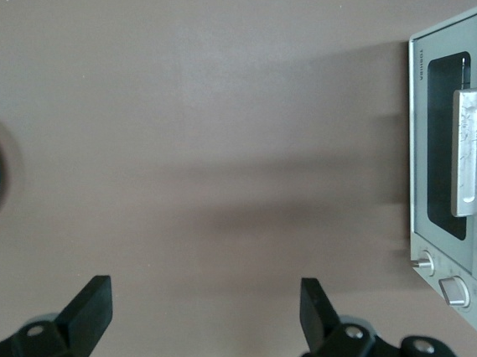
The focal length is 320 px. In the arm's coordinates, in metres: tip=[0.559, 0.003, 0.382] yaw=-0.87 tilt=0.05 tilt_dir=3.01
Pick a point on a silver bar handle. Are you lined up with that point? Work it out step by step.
Silver bar handle: at (468, 106)
Going straight down, the gripper lands at: (236, 161)
Gap right in the picture ~ 0.240 m
Gap up in the picture ~ 0.081 m
Picture right, in the arm's axes = (cos(yaw), sin(yaw)) = (cos(-0.87), sin(-0.87)) = (0.645, -0.764)
Picture up, in the arm's axes = (-sin(yaw), cos(yaw)) = (0.764, 0.645)
Move = gap right * picture right + gap up * picture up = 0.240 * (0.645, -0.764) + 0.081 * (0.764, 0.645) = (0.217, -0.131) m
New position = tip + move = (0.559, 0.003) + (0.217, -0.131) = (0.776, -0.128) m
Length of the move = sqrt(0.217**2 + (-0.131)**2) = 0.253 m
Lined up (within 0.02 m)? 0.253 >= 0.02, so no
